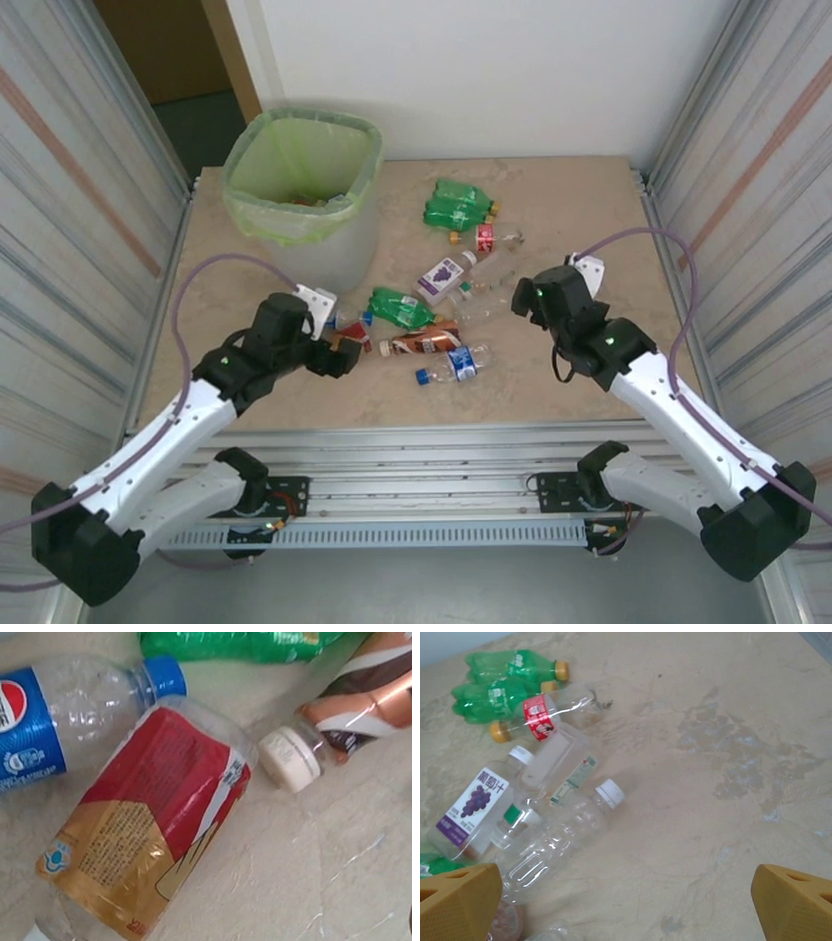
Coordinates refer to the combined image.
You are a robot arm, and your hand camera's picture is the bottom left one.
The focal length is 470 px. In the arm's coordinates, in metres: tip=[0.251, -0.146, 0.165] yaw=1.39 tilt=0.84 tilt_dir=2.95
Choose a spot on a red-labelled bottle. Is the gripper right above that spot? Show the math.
Red-labelled bottle: pixel (143, 828)
Going straight down, the gripper lands at: (167, 911)
Gap right in the image: about -0.011 m
Gap up in the image: about 0.031 m
Image right, in the arm's axes = (cos(yaw), sin(yaw)) = (cos(1.39), sin(1.39)) = (0.180, 0.984)
Image up, in the arm's axes = (-sin(yaw), cos(yaw)) = (-0.984, 0.180)
Move = gap right * image right + gap up * image up = -0.011 * (0.180, 0.984) + 0.031 * (-0.984, 0.180) = (-0.032, -0.005) m
Target = tip + move = (0.251, -0.146) + (-0.032, -0.005) = (0.219, -0.151) m
Length of the move = sqrt((-0.032)^2 + (-0.005)^2) = 0.032 m
Lined up (within 0.02 m)? 0.032 >= 0.02, so no
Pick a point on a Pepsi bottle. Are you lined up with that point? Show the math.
Pepsi bottle: pixel (4, 738)
Going straight down, the gripper lands at: (167, 911)
Gap right in the image: about -0.072 m
Gap up in the image: about 0.069 m
Image right, in the arm's axes = (cos(yaw), sin(yaw)) = (cos(1.39), sin(1.39)) = (0.180, 0.984)
Image up, in the arm's axes = (-sin(yaw), cos(yaw)) = (-0.984, 0.180)
Move = gap right * image right + gap up * image up = -0.072 * (0.180, 0.984) + 0.069 * (-0.984, 0.180) = (-0.081, -0.058) m
Target = tip + move = (0.251, -0.146) + (-0.081, -0.058) = (0.170, -0.204) m
Length of the move = sqrt((-0.081)^2 + (-0.058)^2) = 0.100 m
Lined up (within 0.02 m)? 0.100 >= 0.02, so no
